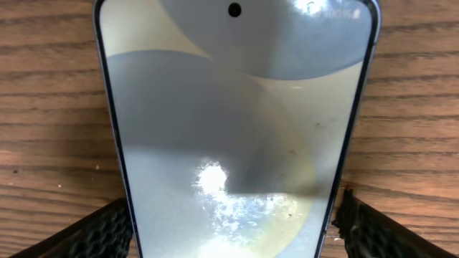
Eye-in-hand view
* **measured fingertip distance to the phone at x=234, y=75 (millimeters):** 56
